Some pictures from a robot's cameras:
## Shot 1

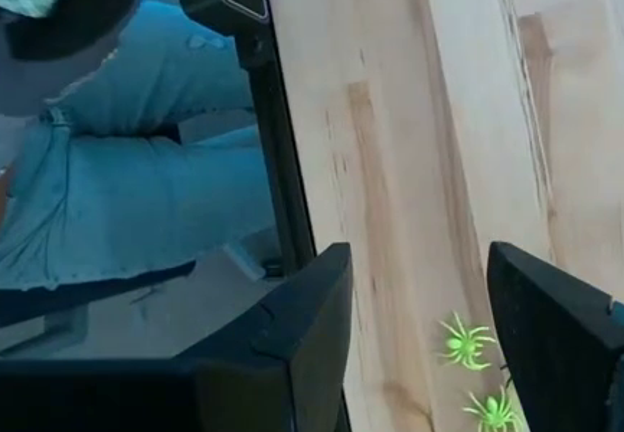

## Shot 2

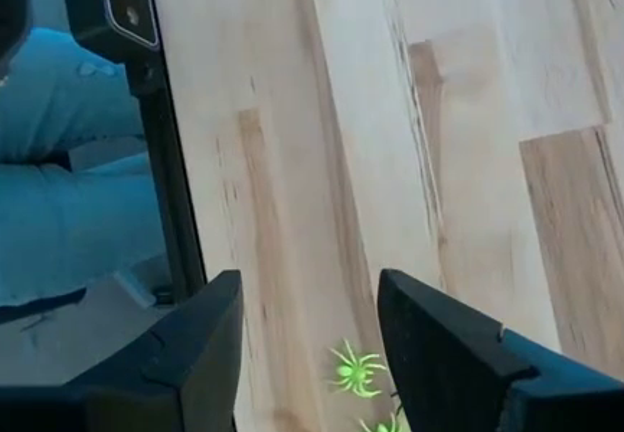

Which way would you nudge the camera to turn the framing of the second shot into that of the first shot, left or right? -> left
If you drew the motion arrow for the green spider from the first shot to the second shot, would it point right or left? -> left
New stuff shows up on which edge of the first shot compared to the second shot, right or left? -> left
